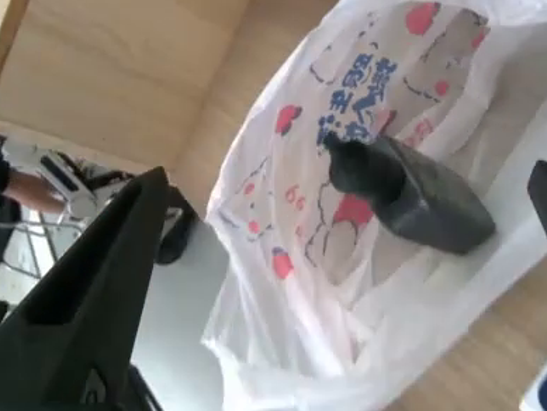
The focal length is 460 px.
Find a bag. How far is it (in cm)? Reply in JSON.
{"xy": [512, 58], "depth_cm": 33.6}
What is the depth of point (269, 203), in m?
0.388
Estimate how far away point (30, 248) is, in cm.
268.3
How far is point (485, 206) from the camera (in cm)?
33.3
